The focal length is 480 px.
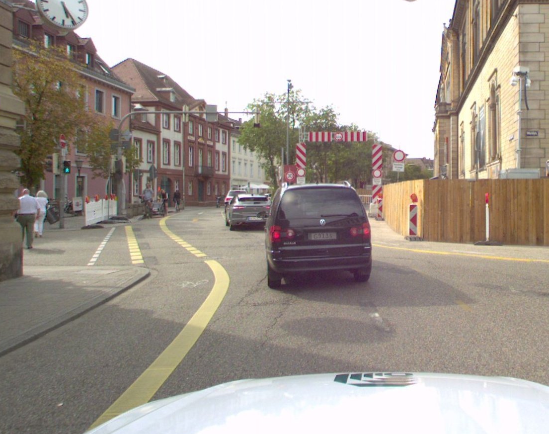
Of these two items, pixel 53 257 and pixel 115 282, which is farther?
pixel 53 257

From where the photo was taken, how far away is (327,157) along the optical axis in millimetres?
54973

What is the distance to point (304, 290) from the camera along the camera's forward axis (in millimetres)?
7868

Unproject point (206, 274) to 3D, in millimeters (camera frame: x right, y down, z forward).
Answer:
(-1251, 1118, 10221)

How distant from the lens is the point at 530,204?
43.7 ft

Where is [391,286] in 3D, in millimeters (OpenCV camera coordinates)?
(1980, 1134, 7815)

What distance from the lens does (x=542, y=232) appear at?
43.3ft

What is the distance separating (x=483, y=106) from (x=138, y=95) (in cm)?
3821

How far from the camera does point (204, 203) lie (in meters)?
58.2

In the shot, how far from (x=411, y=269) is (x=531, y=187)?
680cm

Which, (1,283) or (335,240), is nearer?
(335,240)

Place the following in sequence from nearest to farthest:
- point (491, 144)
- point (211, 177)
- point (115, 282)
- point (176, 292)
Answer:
point (176, 292) < point (115, 282) < point (491, 144) < point (211, 177)

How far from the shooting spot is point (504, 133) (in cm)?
2123

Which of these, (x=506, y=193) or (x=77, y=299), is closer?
(x=77, y=299)

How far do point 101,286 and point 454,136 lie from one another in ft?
139

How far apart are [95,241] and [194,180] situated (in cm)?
4407

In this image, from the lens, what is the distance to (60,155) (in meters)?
22.2

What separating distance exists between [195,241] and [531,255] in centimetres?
1029

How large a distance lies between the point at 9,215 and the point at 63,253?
4.93m

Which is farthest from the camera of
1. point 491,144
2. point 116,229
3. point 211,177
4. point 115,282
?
point 211,177

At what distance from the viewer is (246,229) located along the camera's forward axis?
752 inches

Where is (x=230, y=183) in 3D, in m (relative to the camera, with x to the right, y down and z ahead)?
(-5.65, -4.90, 72.34)

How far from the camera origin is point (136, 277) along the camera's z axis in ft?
32.7
